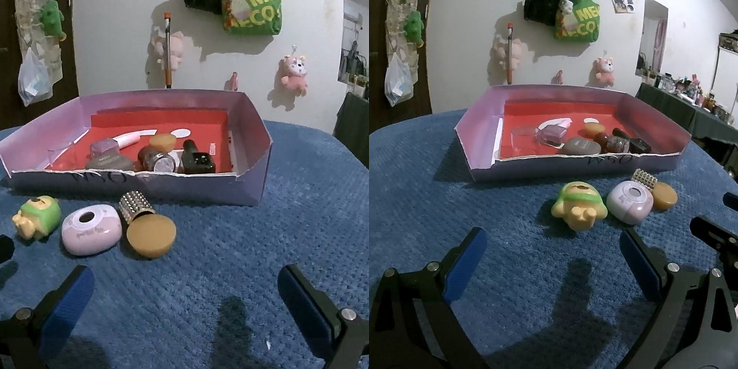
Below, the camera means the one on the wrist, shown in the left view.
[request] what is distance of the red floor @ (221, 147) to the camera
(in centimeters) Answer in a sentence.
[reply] The red floor @ (221, 147) lies at roughly 30.9 cm from the camera.
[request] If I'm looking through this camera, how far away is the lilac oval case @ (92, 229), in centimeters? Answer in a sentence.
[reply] Seen from the camera, the lilac oval case @ (92, 229) lies at a depth of 15.5 cm.
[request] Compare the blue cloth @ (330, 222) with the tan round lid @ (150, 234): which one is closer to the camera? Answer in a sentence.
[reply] Of the blue cloth @ (330, 222) and the tan round lid @ (150, 234), the shallower in depth is the tan round lid.
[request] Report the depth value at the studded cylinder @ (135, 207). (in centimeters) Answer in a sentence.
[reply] The distance between the lens and the studded cylinder @ (135, 207) is 17.6 cm.
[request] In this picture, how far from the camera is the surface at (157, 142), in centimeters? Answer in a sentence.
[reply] The surface at (157, 142) has a depth from the camera of 29.9 cm.
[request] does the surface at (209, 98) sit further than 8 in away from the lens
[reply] Yes
